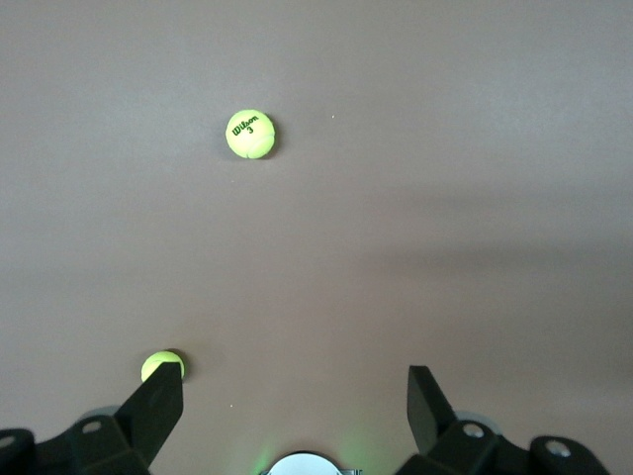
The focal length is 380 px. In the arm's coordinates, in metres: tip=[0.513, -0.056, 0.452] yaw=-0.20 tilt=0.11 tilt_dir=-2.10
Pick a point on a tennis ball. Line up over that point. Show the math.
Tennis ball: at (249, 129)
Where the gripper would land: (323, 227)
Gap right in the image ~ -0.096 m
Gap up in the image ~ 0.147 m
Image right, in the arm's axes = (cos(yaw), sin(yaw)) = (cos(-0.20), sin(-0.20)) = (0.980, -0.199)
Image up, in the arm's axes = (-sin(yaw), cos(yaw)) = (0.199, 0.980)
Move = gap right * image right + gap up * image up = -0.096 * (0.980, -0.199) + 0.147 * (0.199, 0.980) = (-0.065, 0.163) m
New position = tip + move = (0.513, -0.056) + (-0.065, 0.163) = (0.448, 0.107) m
Length of the move = sqrt((-0.065)**2 + 0.163**2) = 0.175 m
Lined up to begin with (within 0.02 m)? 0.175 >= 0.02, so no
